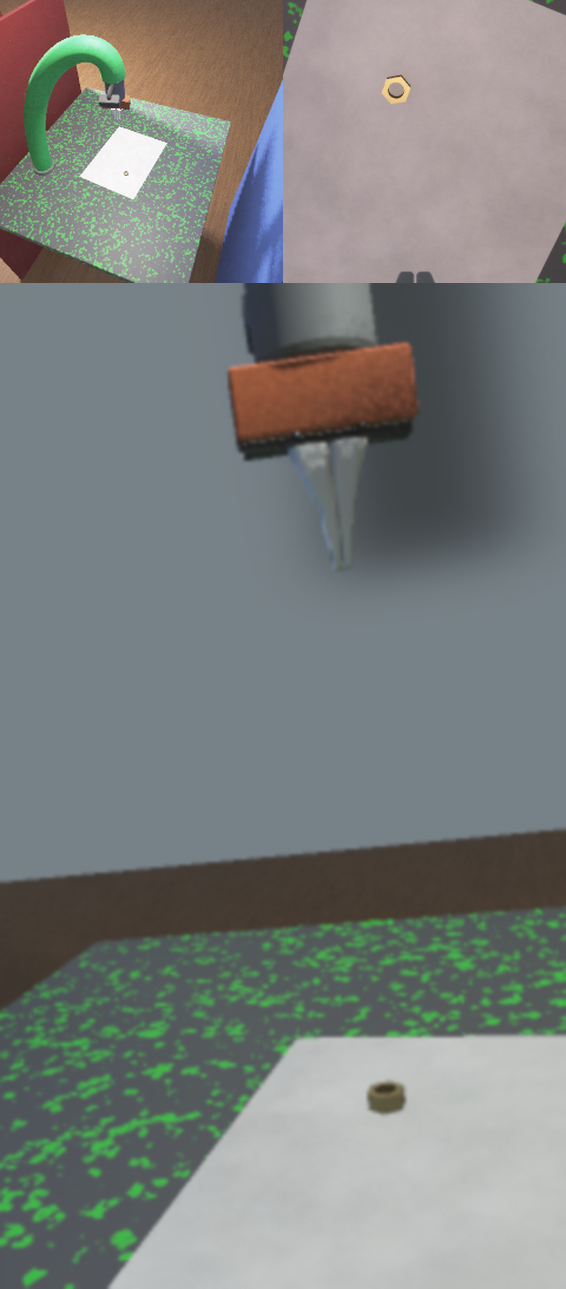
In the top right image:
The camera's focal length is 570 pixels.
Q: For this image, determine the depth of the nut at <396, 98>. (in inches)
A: 17.1 in
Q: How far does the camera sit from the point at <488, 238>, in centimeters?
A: 47.6 cm
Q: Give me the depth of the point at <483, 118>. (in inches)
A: 17.7 in
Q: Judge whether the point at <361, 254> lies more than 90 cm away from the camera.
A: nope
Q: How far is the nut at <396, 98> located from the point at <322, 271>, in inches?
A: 6.5 in
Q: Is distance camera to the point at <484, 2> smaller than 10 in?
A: nope
